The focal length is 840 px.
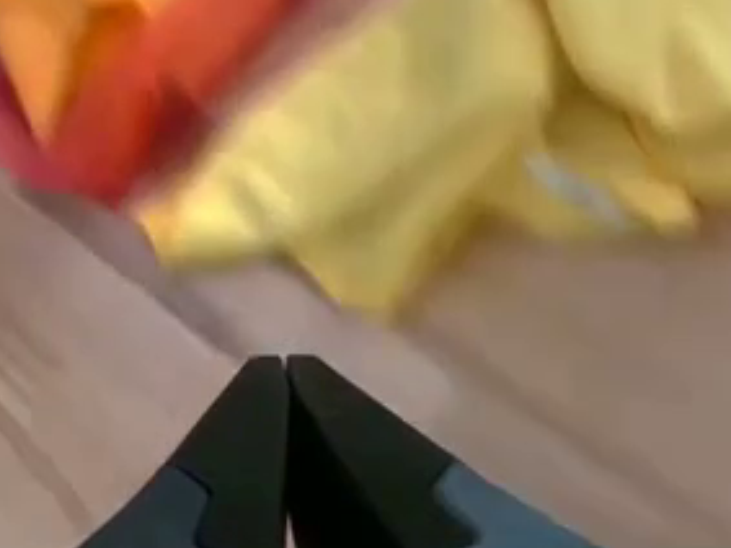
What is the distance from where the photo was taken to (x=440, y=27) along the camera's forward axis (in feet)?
0.99

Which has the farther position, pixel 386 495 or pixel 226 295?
pixel 226 295

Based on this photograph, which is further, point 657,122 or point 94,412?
point 94,412

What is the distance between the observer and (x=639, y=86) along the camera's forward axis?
287mm

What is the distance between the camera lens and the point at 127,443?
354 mm

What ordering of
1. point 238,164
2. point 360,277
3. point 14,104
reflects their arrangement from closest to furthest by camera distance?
point 360,277, point 238,164, point 14,104

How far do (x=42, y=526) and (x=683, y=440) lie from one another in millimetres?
258

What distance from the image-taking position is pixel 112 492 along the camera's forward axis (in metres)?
0.35

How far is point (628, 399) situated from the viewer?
0.933ft

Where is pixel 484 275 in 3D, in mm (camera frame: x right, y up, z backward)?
(41, 0, -317)

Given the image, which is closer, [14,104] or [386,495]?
[386,495]

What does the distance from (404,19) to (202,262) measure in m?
0.14

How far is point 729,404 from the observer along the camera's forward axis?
0.27 metres

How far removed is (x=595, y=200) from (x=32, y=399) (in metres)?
0.27

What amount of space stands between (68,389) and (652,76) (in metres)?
0.27

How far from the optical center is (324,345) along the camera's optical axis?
333 mm

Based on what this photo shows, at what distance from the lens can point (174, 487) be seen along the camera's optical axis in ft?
0.23

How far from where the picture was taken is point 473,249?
12.69 inches

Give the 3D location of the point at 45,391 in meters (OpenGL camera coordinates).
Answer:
(-0.153, -0.057, -0.384)

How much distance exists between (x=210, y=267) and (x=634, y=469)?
0.19 metres

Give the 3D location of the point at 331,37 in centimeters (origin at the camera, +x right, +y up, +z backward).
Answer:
(-1.6, 10.9, -38.7)

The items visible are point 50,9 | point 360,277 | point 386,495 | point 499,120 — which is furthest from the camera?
point 50,9

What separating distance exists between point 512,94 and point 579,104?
0.04 m
